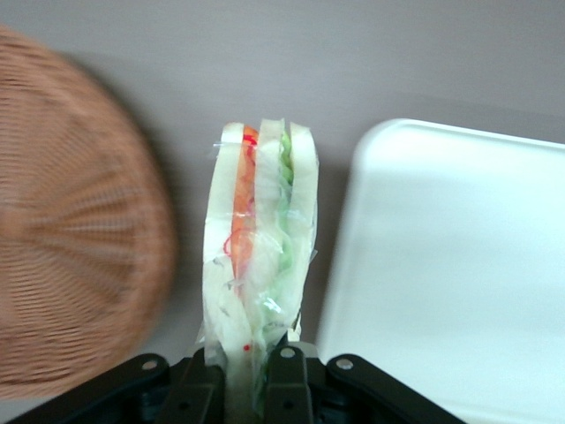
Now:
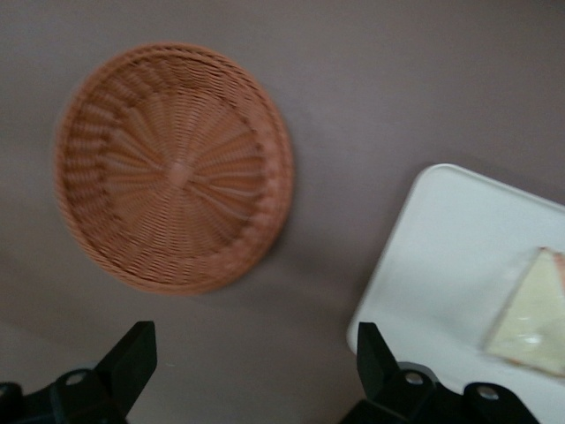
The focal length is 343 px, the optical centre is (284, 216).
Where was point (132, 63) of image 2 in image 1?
out of view
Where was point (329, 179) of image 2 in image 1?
hidden
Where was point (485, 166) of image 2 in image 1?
[459, 112]
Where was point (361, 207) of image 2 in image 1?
hidden
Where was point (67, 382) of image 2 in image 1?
on the gripper
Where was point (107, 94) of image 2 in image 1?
out of view
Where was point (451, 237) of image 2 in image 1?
[426, 227]
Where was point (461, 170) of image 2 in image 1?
[423, 128]
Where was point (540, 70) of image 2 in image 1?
out of view
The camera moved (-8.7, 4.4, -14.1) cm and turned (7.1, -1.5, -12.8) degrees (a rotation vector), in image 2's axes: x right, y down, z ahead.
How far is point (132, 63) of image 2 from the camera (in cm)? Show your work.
Match in image 1: out of view, so can't triangulate
Depth by eye ≈ 39.4 cm
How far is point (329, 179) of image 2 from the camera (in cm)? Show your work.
Match in image 1: hidden, so can't triangulate
Depth by eye ≈ 42.6 cm
